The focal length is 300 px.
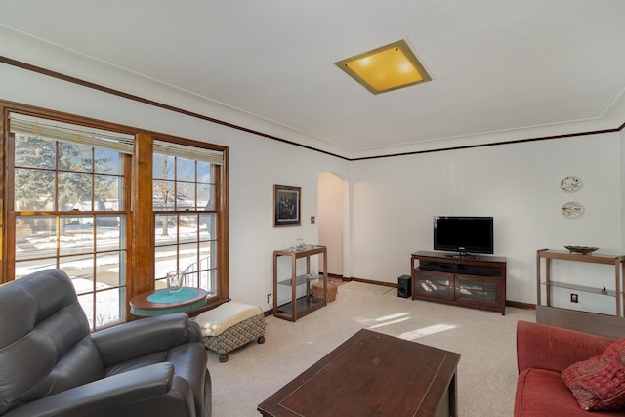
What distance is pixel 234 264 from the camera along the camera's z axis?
363 cm

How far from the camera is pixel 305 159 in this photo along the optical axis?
4805 mm

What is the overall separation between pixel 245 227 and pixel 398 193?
2.98m

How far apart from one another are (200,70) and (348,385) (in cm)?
256

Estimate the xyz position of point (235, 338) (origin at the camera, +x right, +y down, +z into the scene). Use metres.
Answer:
(-0.74, 1.25, 2.91)

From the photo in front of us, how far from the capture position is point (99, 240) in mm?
2596

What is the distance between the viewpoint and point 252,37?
2.04m

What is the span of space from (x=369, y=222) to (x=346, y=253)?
80cm

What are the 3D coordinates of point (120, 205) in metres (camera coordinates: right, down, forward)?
(-1.72, -0.03, 2.72)

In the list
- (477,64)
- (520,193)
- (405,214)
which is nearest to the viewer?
(477,64)

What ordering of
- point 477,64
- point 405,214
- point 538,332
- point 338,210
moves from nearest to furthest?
1. point 538,332
2. point 477,64
3. point 405,214
4. point 338,210

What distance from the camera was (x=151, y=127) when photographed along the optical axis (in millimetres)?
2850

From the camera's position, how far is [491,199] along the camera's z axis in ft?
15.2

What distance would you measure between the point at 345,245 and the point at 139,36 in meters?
4.82

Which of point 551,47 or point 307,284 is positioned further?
point 307,284

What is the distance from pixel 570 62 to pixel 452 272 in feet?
9.65

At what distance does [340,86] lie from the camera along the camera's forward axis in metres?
2.82

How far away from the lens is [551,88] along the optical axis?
9.50 ft

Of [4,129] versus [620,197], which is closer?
[4,129]

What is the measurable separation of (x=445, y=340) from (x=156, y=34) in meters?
3.82

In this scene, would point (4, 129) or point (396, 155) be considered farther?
point (396, 155)

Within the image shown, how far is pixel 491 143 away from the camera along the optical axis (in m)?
4.59

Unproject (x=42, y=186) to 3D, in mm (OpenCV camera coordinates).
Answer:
(-2032, -169, 2277)
